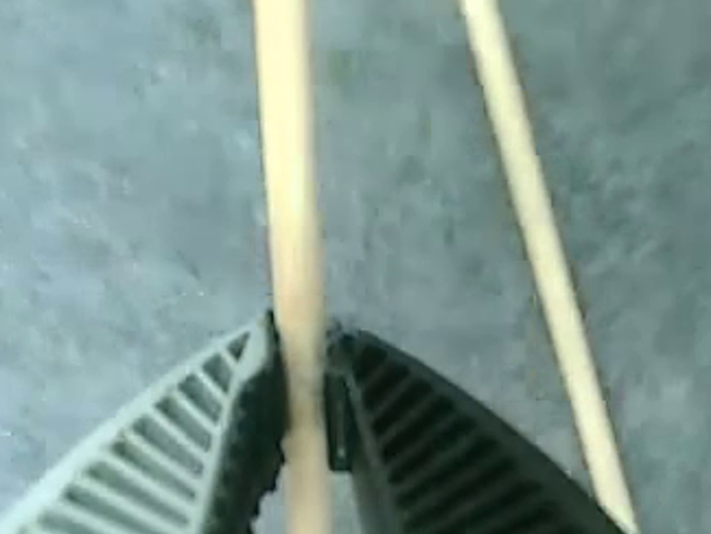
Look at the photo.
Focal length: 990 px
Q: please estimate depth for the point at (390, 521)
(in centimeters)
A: 9.8 cm
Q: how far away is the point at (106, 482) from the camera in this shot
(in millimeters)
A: 101 mm
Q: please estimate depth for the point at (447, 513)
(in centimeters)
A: 9.6 cm
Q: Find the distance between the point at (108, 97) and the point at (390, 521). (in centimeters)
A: 10.9 cm
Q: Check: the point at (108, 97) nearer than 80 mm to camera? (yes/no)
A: no
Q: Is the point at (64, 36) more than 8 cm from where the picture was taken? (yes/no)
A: yes
